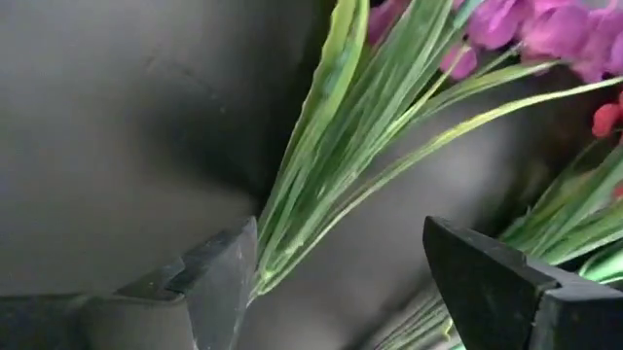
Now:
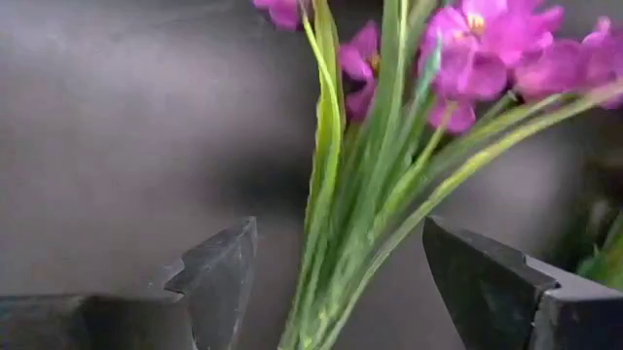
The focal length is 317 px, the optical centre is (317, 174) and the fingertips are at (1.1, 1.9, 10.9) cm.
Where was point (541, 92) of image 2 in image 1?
[538, 55]
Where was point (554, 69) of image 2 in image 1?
[560, 32]
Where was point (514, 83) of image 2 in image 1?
[520, 38]
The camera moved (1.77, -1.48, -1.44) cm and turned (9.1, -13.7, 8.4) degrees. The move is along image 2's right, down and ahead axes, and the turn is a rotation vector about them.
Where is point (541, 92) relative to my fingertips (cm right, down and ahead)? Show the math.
In image 1: (538, 55)
Lens distortion: small
Corrected for the turn = (538, 55) rotated by (-9.1, 13.7, -8.4) degrees = (634, 49)
Disparity in x = 634 - 541 = 93 px
Pixels from centre = 634 - 317 = 317 px
Depth = (focal length * move right - pixels from centre * move ahead) / disparity = (317 * 1.77 - 317 * (-1.44)) / 93 = (561.09 - (-456.48)) / 93 = 1017.57 / 93 = 10.9 cm
Right of the camera = (x - centre x) * depth / focal length = (541 - 317) * 10.9 / 317 = 7.7 cm
Down from the camera = (y - centre y) * depth / focal length = (92 - 174) * 10.9 / 317 = -2.8 cm
From the fingertips = (right, down, depth) - fingertips = (7.7, -2.8, 10.9) - (1.1, 1.9, 10.9) = (6.6, -4.7, 0.0) cm
Would closing now pinch that exact spot? no
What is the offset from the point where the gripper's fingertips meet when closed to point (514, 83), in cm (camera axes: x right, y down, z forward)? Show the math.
In image 1: (520, 38)
Lens distortion: small
Corrected for the turn = (520, 38) rotated by (-9.1, 13.7, -8.4) degrees = (605, 37)
Disparity in x = 605 - 514 = 91 px
Pixels from centre = 605 - 317 = 288 px
Depth = (focal length * move right - pixels from centre * move ahead) / disparity = (317 * 1.77 - 288 * (-1.44)) / 91 = (561.09 - (-414.72)) / 91 = 975.81 / 91 = 10.7 cm
Right of the camera = (x - centre x) * depth / focal length = (514 - 317) * 10.7 / 317 = 6.6 cm
Down from the camera = (y - centre y) * depth / focal length = (83 - 174) * 10.7 / 317 = -3.1 cm
From the fingertips = (right, down, depth) - fingertips = (6.6, -3.1, 10.7) - (1.1, 1.9, 10.9) = (5.5, -5.0, -0.2) cm
Would closing now pinch that exact spot? no
